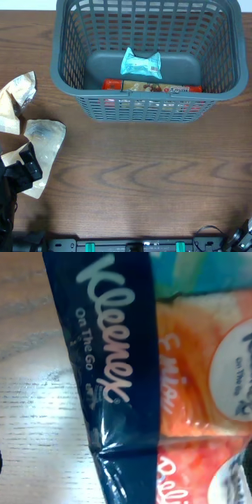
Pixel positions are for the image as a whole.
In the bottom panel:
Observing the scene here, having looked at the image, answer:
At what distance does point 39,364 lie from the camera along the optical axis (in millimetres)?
141

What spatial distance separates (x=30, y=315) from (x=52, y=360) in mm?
29

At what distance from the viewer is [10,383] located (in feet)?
0.484

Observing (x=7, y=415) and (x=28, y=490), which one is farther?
(x=28, y=490)

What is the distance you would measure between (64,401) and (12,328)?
55 millimetres

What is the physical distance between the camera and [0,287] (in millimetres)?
125

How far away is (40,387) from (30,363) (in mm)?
17

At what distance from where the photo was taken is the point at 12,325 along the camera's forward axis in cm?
13.3

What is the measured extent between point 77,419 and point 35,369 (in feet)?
0.140

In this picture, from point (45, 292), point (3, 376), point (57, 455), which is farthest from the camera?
point (57, 455)

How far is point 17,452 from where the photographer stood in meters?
0.170

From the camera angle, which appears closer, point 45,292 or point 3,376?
point 45,292

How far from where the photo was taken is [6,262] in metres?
0.120

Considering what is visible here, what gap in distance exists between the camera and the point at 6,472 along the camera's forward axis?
0.586 feet

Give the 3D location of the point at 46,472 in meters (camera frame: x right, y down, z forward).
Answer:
(-0.061, 0.073, 0.174)

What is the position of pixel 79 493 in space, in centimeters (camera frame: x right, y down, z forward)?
(-3.7, 9.1, 17.9)

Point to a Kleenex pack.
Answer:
(113, 371)

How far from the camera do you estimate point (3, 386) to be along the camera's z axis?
0.149 metres
